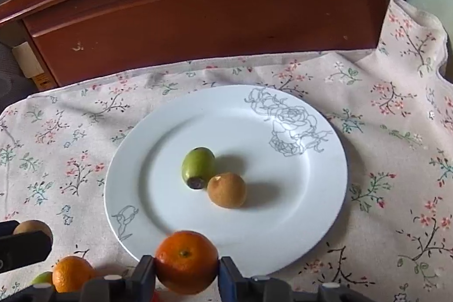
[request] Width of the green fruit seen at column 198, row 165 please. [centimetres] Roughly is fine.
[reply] around 3 centimetres
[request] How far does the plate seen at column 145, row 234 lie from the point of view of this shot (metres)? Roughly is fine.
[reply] around 0.25 metres
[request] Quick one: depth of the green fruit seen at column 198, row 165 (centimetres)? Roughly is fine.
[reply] around 25 centimetres
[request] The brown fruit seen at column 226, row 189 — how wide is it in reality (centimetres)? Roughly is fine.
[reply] around 3 centimetres
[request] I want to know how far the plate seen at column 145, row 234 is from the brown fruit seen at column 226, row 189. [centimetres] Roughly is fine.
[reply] around 7 centimetres
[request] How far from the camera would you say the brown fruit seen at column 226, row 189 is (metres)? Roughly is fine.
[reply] around 0.24 metres
